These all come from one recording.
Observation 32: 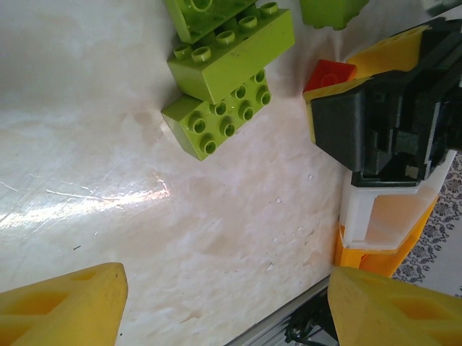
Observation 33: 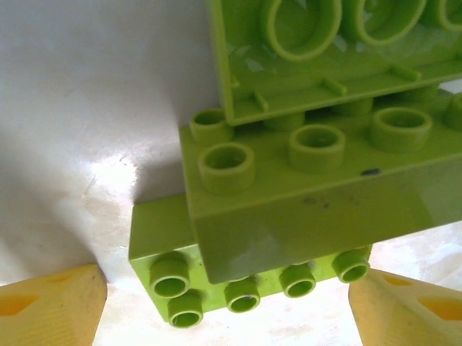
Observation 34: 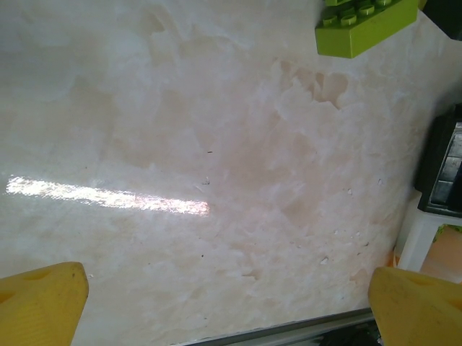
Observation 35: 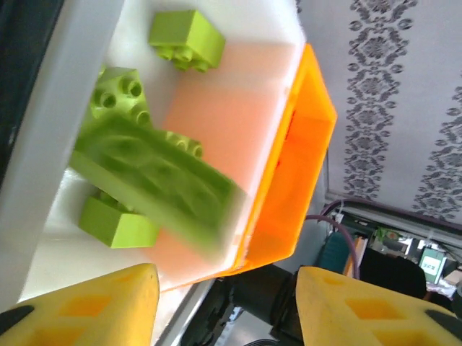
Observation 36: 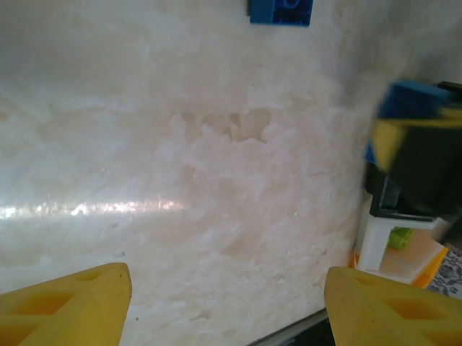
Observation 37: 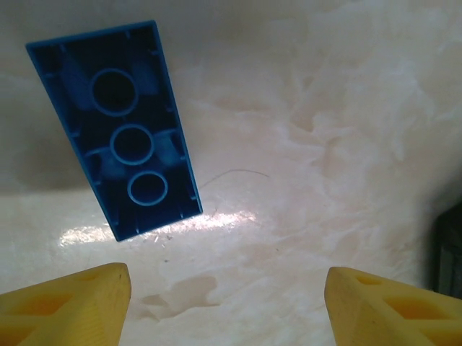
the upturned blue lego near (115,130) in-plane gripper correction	left 34 mm and up 47 mm
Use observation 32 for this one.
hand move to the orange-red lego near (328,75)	right 80 mm, up 45 mm and forward 171 mm
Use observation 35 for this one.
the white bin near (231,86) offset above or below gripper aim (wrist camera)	up 45 mm
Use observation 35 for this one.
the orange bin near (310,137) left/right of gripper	right
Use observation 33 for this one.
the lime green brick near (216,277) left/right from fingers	left 2 mm
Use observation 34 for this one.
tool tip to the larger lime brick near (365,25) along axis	137 mm
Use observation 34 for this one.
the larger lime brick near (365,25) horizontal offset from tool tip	right 88 mm
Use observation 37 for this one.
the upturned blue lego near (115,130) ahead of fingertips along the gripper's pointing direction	13 mm
